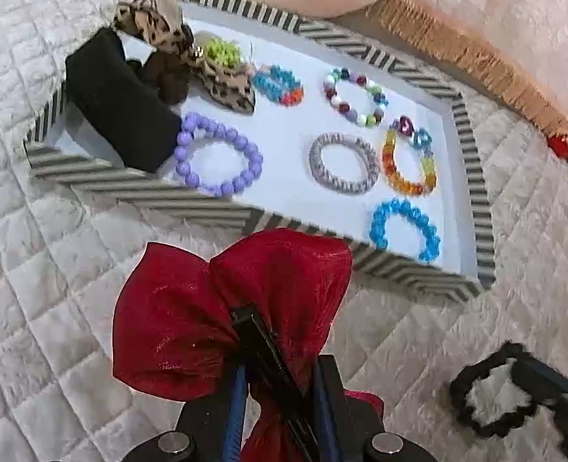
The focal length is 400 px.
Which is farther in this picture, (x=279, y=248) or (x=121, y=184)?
(x=121, y=184)

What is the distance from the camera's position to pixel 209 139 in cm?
28.4

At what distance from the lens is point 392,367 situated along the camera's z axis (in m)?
0.242

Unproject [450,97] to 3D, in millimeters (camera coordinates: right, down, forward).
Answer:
(175, -144, 387)

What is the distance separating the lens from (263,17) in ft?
1.144

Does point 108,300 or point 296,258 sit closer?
point 296,258

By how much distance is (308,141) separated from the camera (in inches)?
12.34

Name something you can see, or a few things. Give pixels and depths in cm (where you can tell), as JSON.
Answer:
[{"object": "leopard bow", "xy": [178, 41]}, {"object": "black band", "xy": [122, 100]}, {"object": "striped tray", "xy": [165, 201], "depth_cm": 23.2}, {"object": "red bow hair clip", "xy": [210, 316], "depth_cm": 10.6}]

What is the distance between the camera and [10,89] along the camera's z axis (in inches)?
10.11

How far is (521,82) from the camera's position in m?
0.460

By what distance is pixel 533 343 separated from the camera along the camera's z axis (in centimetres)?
29.6

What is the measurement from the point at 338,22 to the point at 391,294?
335 millimetres

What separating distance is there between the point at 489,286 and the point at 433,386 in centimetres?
8.2

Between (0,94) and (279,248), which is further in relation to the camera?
(0,94)

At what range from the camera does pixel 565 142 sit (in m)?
0.533

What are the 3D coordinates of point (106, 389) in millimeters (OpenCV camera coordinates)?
(-91, 79, 182)

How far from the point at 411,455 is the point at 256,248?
7.0 cm

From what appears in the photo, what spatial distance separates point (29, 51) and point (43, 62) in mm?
27
